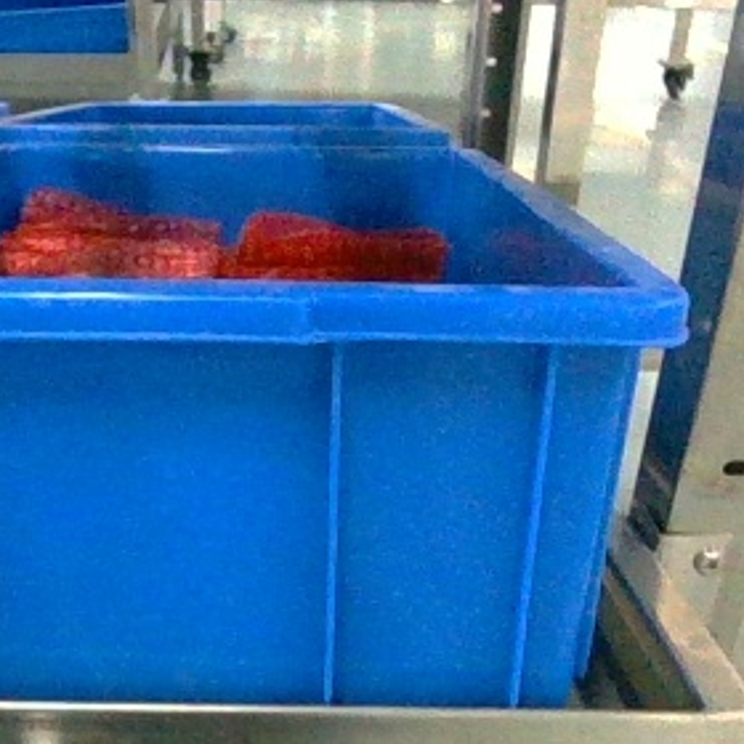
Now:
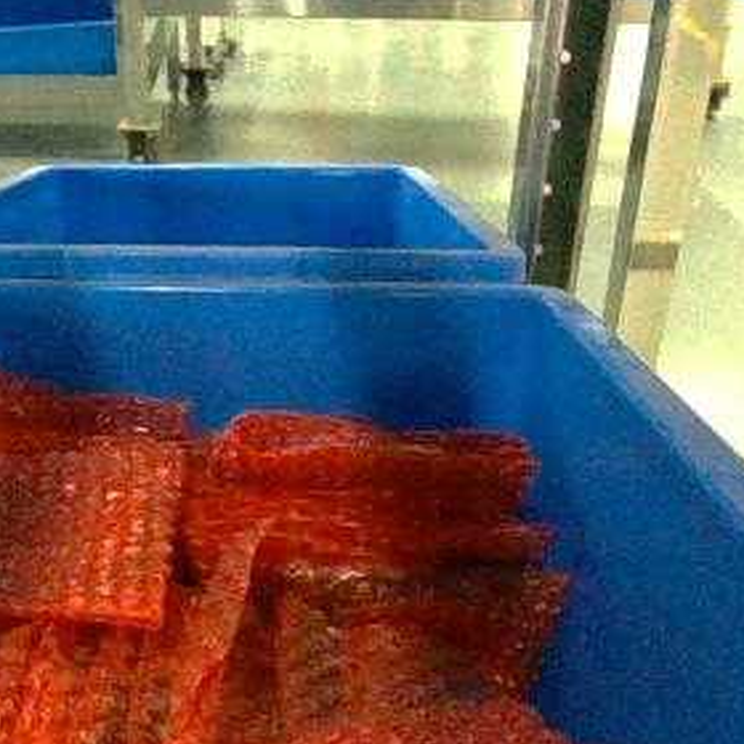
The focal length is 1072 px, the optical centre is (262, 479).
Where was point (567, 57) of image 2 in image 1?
[497, 4]
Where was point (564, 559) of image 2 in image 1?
hidden
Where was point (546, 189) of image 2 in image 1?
[483, 108]
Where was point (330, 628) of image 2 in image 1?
hidden
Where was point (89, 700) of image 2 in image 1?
hidden
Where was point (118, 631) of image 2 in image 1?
hidden
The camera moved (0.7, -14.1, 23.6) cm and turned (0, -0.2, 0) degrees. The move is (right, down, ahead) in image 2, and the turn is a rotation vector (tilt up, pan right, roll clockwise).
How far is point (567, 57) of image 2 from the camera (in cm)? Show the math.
Match in image 1: (497, 4)
Lens distortion: small
With the camera's turn undone = (497, 4) rotated by (0, 0.2, 0) degrees = (501, 4)
Disparity in x = 501 - 567 = -66 px
Pixels from centre = 501 - 262 = 239 px
Depth = (focal length × move right - pixels from centre × move ahead) / disparity = (1072 × 0.7 - 239 × 23.6) / (-66) = (750.4 - 5640.4) / (-66) = -4890 / (-66) = 74.1 cm
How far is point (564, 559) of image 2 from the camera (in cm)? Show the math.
Match in image 1: hidden, so can't triangulate
Depth by eye ≈ 41.8 cm
